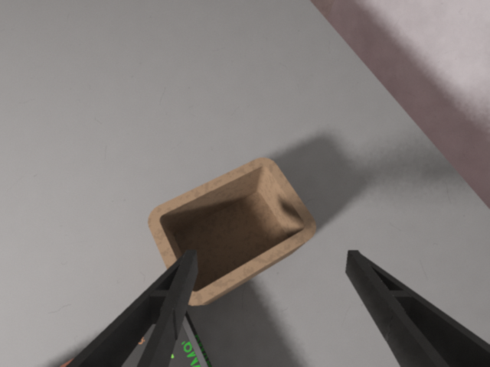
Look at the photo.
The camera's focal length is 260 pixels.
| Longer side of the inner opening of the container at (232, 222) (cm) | 7.0 |
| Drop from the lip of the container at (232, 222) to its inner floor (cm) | 4.2 |
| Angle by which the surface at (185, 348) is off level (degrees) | 0 |
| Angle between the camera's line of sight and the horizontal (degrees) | 65 |
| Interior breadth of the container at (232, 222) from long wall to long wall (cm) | 4.5 |
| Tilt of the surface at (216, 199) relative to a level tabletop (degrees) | 90 |
